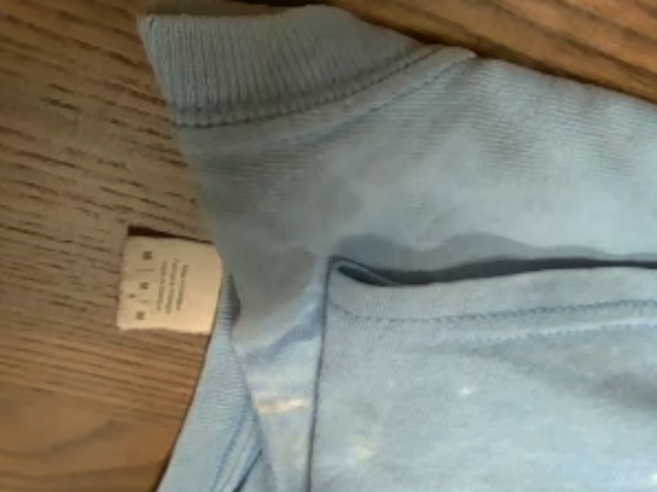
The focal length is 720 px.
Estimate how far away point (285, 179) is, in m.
0.149
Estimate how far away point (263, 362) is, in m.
0.174
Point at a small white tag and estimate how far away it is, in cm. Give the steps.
Location: (173, 270)
Endpoints: (122, 282), (219, 289)
Size in the image = √((219 − 122)² + (289 − 282)²) = 97 px
Actual size ≈ 2.2 cm
Depth = focal length × actual size / size in the image = 720 × 2.2 / 97 = 16.3 cm
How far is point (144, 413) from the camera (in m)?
0.196
